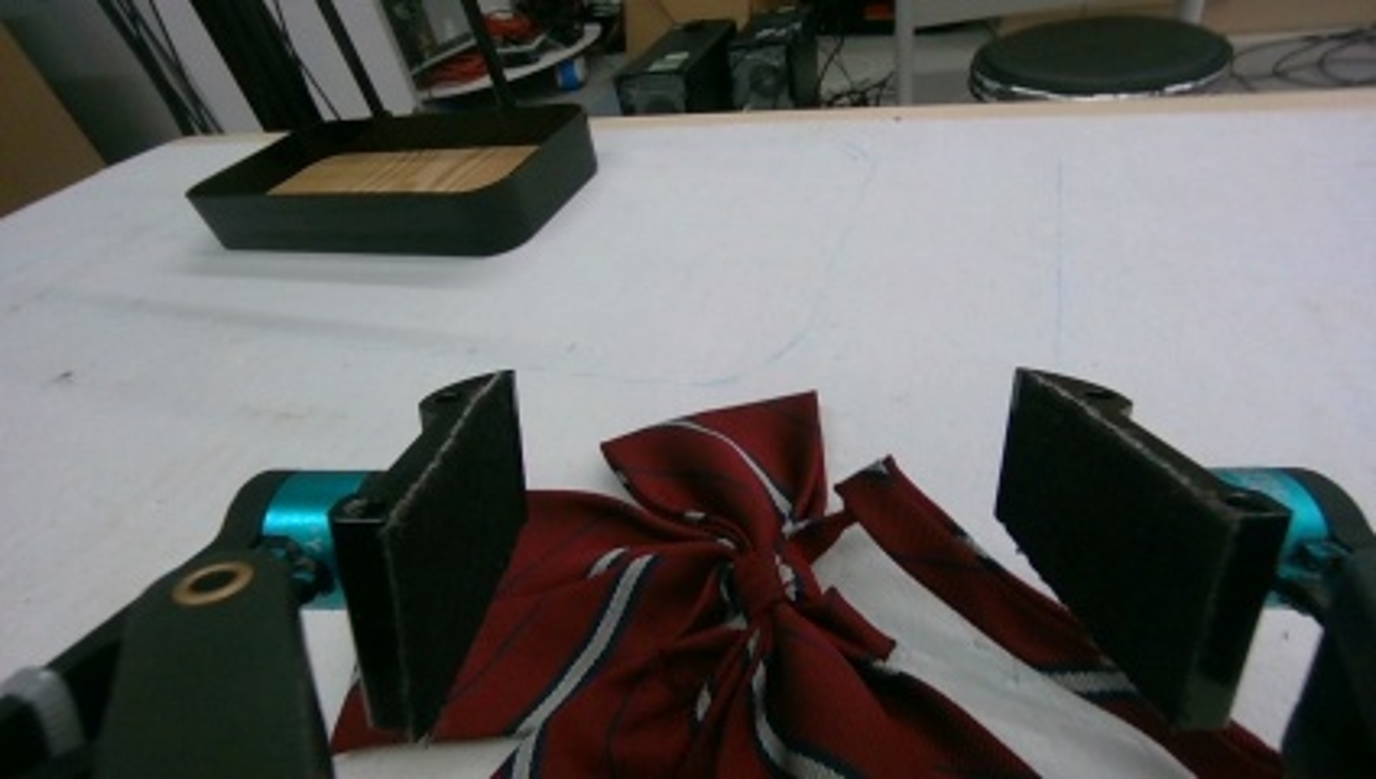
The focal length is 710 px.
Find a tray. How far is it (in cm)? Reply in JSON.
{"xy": [290, 199], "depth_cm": 32.4}
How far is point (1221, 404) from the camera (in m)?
0.161
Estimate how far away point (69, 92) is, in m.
1.824
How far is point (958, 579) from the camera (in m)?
0.140
